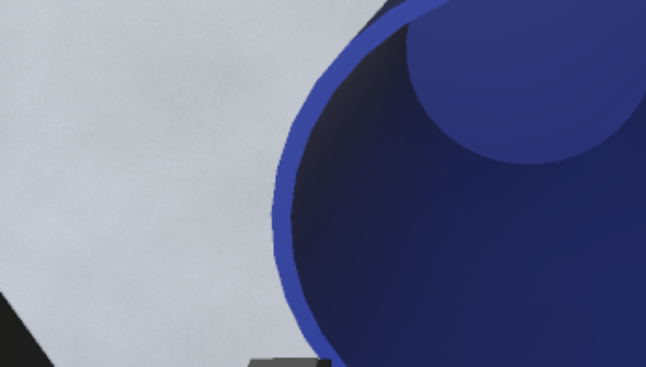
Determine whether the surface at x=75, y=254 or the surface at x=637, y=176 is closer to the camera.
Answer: the surface at x=637, y=176
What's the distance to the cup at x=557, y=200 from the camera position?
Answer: around 252 millimeters
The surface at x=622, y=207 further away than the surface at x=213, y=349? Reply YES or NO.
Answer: NO
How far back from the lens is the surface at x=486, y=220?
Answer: around 246 millimeters
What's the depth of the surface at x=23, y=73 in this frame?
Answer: around 275 millimeters
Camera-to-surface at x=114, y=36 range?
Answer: around 268 millimeters
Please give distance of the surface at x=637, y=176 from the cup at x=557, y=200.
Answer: around 20 millimeters
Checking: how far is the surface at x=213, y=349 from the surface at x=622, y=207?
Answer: around 119 millimeters
